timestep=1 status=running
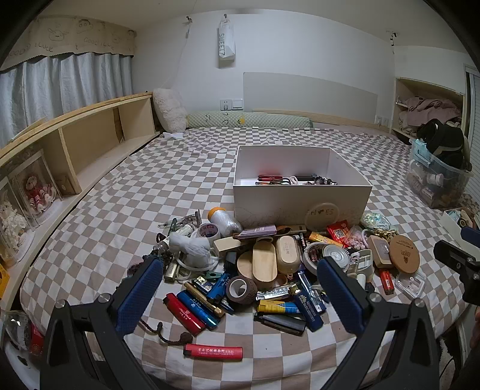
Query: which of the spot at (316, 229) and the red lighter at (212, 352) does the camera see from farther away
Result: spot at (316, 229)
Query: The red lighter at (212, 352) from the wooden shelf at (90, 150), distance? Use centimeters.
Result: 105.5
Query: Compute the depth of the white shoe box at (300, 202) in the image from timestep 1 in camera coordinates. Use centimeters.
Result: 35.4
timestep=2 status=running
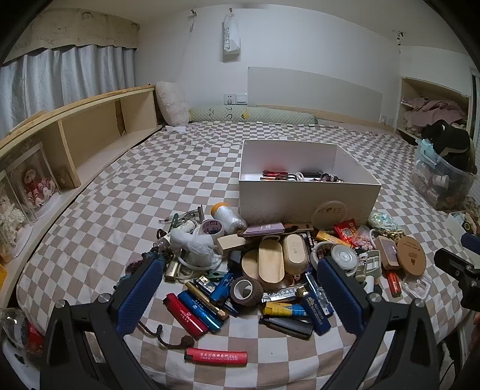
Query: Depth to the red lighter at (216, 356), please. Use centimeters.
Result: 16.9
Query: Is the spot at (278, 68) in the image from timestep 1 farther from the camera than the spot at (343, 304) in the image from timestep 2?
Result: yes
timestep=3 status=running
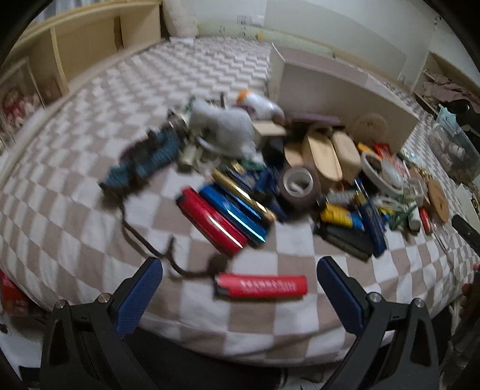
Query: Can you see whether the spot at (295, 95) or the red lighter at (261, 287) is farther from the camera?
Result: spot at (295, 95)
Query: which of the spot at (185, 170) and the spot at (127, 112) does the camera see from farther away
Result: spot at (127, 112)
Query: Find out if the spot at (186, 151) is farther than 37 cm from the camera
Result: no
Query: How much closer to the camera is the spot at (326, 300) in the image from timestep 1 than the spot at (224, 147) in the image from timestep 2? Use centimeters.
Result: 51.4
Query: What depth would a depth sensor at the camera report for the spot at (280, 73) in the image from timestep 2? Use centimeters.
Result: 104.8
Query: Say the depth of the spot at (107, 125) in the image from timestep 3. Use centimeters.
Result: 23.0
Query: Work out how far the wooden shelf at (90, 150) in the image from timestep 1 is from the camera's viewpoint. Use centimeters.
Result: 72.1
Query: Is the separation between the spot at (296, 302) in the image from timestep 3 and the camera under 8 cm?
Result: no
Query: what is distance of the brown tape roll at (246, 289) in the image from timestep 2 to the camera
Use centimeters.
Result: 24.4
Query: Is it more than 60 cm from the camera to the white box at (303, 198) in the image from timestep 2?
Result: no
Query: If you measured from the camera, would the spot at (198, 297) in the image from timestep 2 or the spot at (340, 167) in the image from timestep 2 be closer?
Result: spot at (198, 297) in the image from timestep 2
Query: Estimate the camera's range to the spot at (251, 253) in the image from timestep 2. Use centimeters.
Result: 31.3
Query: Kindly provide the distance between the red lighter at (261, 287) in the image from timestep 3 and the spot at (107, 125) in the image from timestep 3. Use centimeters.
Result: 32.4
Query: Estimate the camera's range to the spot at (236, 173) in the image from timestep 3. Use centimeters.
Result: 18.9
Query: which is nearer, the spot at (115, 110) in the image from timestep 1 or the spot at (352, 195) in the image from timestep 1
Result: spot at (352, 195) in the image from timestep 1
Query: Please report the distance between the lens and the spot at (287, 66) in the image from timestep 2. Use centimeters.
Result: 101.0
